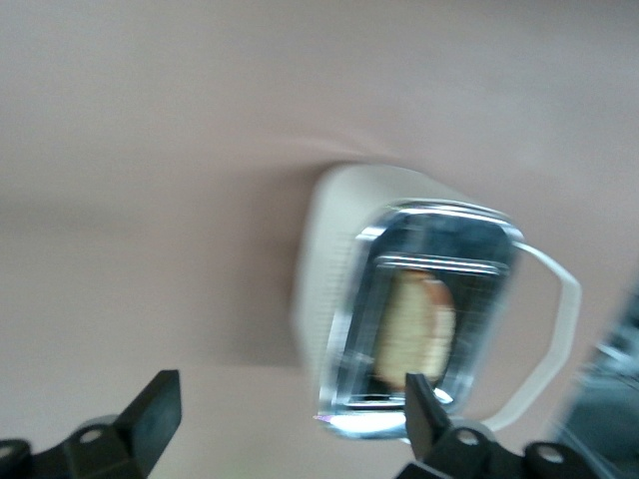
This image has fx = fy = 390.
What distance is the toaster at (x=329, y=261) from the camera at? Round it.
Around 15in.

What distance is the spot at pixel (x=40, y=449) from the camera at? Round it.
Around 20in.

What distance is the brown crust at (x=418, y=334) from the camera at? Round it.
Around 13in.

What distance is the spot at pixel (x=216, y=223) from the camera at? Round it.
Around 18in.

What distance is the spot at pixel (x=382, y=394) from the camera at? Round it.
Around 15in.

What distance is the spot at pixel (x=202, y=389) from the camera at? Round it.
Around 21in.

